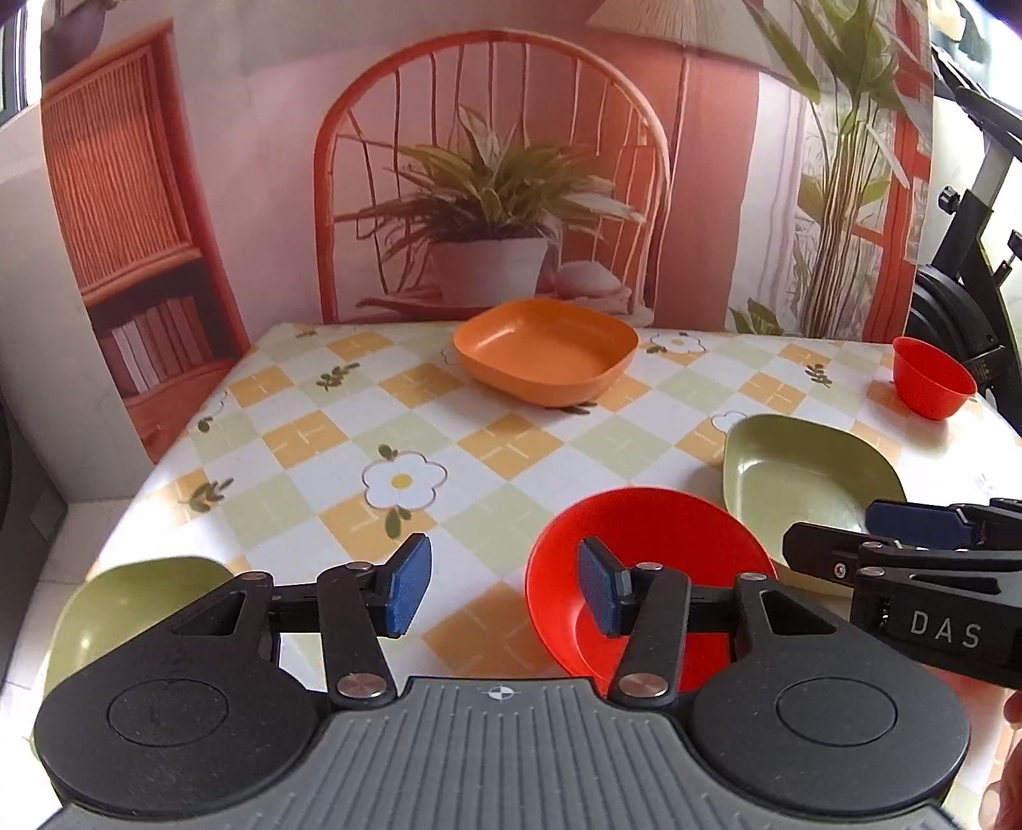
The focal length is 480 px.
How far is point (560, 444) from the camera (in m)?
0.350
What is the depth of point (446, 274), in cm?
56.3
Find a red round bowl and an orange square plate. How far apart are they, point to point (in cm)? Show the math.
Red round bowl: at (671, 527), depth: about 22.3 cm
Orange square plate: at (546, 350), depth: about 45.0 cm
Gap across the image: about 13.1 cm
Depth gap = 45.0 - 22.3 = 22.7 cm
Straight-line distance = sqrt(gap across the image^2 + depth gap^2) = sqrt(13.1^2 + 22.7^2) = 26.2 cm
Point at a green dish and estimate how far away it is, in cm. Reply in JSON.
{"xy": [122, 601], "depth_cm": 21.0}
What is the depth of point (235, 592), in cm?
8.4
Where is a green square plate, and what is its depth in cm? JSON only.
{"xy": [799, 475], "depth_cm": 30.5}
